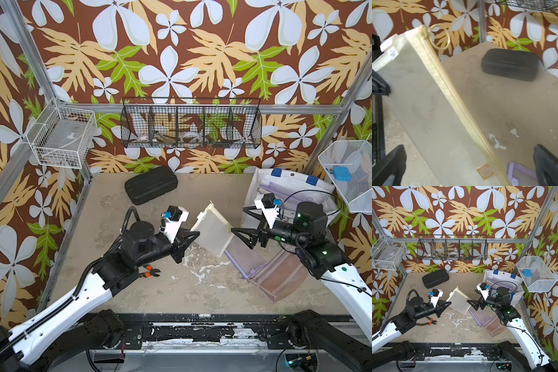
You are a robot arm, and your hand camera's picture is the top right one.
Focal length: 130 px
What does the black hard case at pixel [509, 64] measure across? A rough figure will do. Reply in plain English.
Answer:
My estimate is 14 cm.
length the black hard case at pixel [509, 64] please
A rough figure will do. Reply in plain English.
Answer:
I'd put the black hard case at pixel [509, 64] at 25 cm.
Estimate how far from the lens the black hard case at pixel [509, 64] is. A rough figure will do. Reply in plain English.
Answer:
About 55 cm from the camera.
